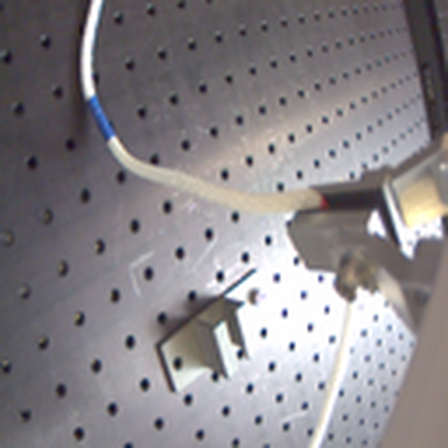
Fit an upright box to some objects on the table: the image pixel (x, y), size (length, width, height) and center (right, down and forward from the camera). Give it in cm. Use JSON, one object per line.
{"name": "gray metal bracket", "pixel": [222, 337], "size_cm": [8.4, 4.5, 2.9], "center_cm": [0.3, 6.3, 24.5]}

